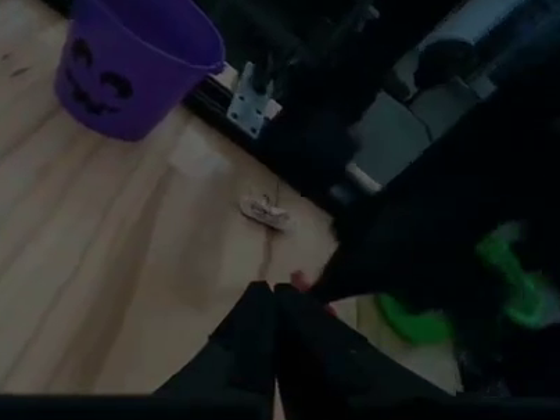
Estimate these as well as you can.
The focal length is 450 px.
Find the depth of pixel (63, 92).
A: 0.29 m
B: 0.41 m
B
What is the distance between pixel (39, 391) and pixel (397, 93), measured point to point?
A: 2.58 m
B: 3.77 m
C: 5.49 m
A
Could you work out the distance between pixel (394, 387) and pixel (63, 92)?
A: 0.20 m
B: 0.09 m
C: 0.04 m
D: 0.44 m
D
Find the real distance, not the image one, between pixel (39, 70) and pixel (198, 168).
A: 0.30 m
B: 0.19 m
B
Which is closest to the camera between pixel (198, 168) and pixel (39, 391)?
A: pixel (198, 168)
B: pixel (39, 391)
B
what is distance of pixel (112, 286) to the camera
A: 0.55 m
B: 0.34 m
B
What distance separates pixel (397, 93) from the camera?
A: 2.60 m
B: 8.26 m
C: 4.63 m
A
